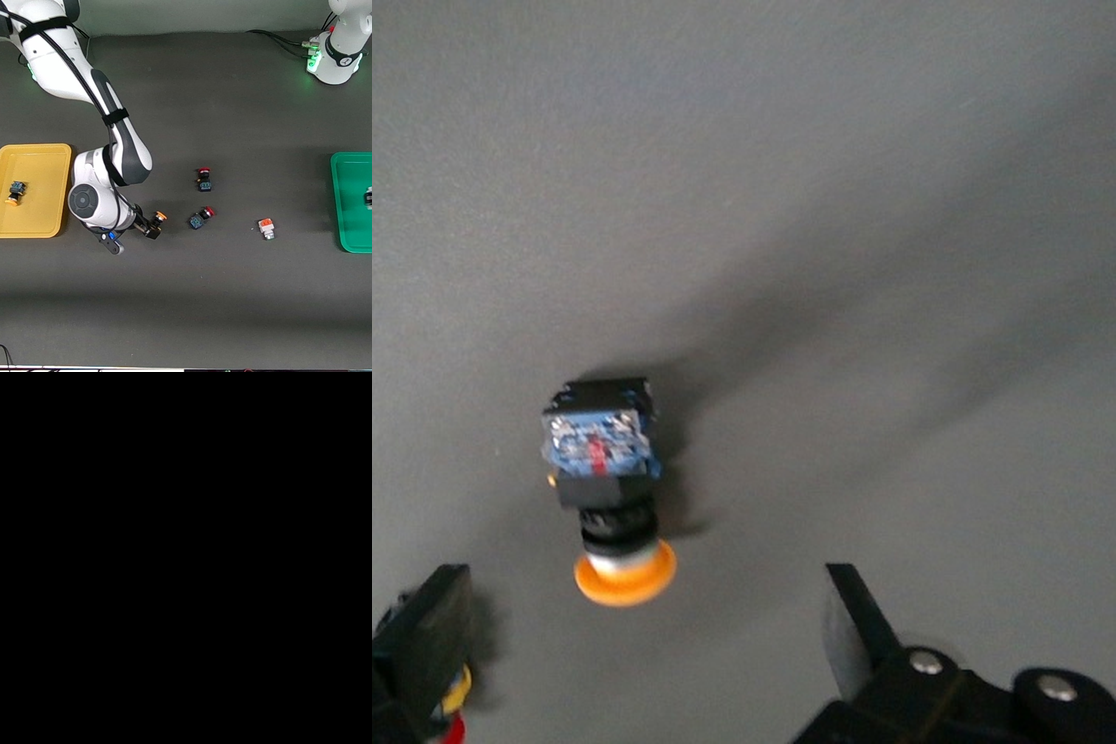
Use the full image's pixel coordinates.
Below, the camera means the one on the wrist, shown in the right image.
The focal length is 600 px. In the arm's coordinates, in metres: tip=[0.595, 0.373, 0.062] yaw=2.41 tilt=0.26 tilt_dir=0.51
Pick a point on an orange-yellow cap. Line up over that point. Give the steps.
Orange-yellow cap: at (625, 581)
Where the gripper would land: (657, 485)
Error right in the picture ≈ -0.012 m
Error up in the picture ≈ -0.038 m
Picture right, in the arm's axes = (cos(yaw), sin(yaw)) = (cos(2.41), sin(2.41)) = (-0.744, 0.668)
Picture up, in the arm's axes = (-sin(yaw), cos(yaw)) = (-0.668, -0.744)
Move = error right · picture right + error up · picture up = -0.012 · (-0.744, 0.668) + (-0.038) · (-0.668, -0.744) = (0.034, 0.020) m
Target = tip + move = (0.595, 0.373) + (0.034, 0.020) = (0.629, 0.393) m
Distance to move = √(0.034² + 0.020²) = 0.039 m
Lined up to begin with (within 0.02 m)? 0.039 ≥ 0.02, so no
